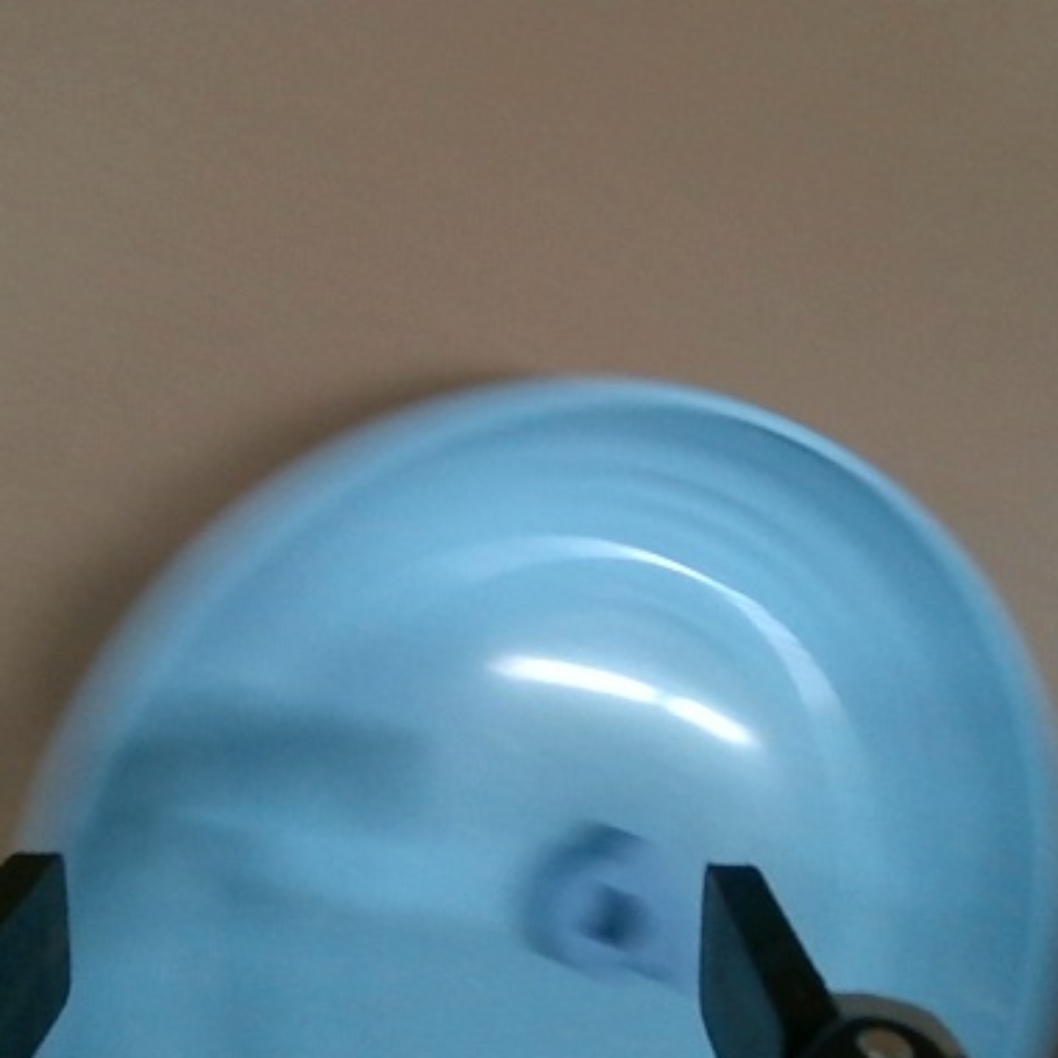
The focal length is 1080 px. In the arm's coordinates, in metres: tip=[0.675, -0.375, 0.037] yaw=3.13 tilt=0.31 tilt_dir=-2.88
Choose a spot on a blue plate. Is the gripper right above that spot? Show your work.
Blue plate: at (393, 786)
Spot straight below the gripper: (341, 843)
Gap right in the image ≈ 0.010 m
Gap up in the image ≈ 0.009 m
Image right, in the arm's axes = (cos(yaw), sin(yaw)) = (cos(3.13), sin(3.13)) = (-1.000, 0.012)
Image up, in the arm's axes = (-sin(yaw), cos(yaw)) = (-0.012, -1.000)
Move = gap right · image right + gap up · image up = 0.010 · (-1.000, 0.012) + 0.009 · (-0.012, -1.000) = (-0.010, -0.009) m
Target = tip + move = (0.675, -0.375) + (-0.010, -0.009) = (0.665, -0.384) m
Distance to move = √((-0.010)² + (-0.009)²) = 0.013 m
Lined up (within 0.02 m)? 0.013 < 0.02, so yes
